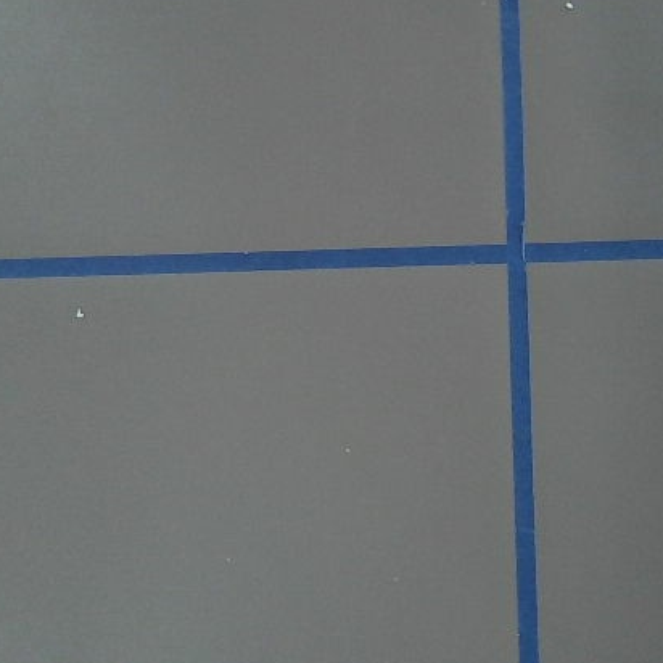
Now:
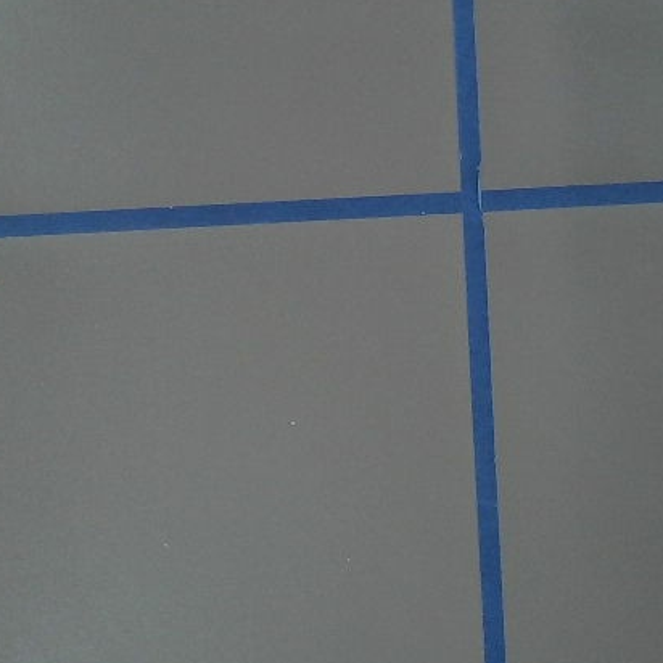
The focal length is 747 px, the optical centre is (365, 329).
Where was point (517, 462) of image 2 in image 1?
[554, 493]
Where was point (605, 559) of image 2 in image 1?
[635, 586]
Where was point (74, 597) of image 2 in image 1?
[143, 605]
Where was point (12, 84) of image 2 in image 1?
[108, 140]
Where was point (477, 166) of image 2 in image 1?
[521, 222]
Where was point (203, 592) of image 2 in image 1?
[261, 605]
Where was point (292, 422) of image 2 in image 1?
[347, 449]
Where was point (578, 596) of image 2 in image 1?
[609, 620]
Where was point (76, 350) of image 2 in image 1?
[155, 377]
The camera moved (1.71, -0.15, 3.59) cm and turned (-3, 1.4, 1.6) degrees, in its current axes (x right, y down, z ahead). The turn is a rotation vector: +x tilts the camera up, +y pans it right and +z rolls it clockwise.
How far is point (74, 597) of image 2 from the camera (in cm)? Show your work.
In image 1: (143, 605)
Lens distortion: small
Corrected for the turn = (143, 605) rotated by (3, -1.4, -1.6) degrees = (134, 569)
Parallax in x = 134 - 74 = 60 px
Pixels from centre = 134 - 365 = -231 px
Depth = (focal length * move right - pixels from centre * move ahead) / parallax = (747 * 1.71 - (-231) * 3.59) / 60 = (1277.37 - (-829.29)) / 60 = 2106.66 / 60 = 35.1 cm
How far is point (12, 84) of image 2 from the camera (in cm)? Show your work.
In image 1: (108, 140)
Lens distortion: small
Corrected for the turn = (108, 140) rotated by (3, -1.4, -1.6) degrees = (78, 104)
Parallax in x = 78 - 12 = 66 px
Pixels from centre = 78 - 365 = -287 px
Depth = (focal length * move right - pixels from centre * move ahead) / parallax = (747 * 1.71 - (-287) * 3.59) / 66 = (1277.37 - (-1030.33)) / 66 = 2307.7 / 66 = 35.0 cm
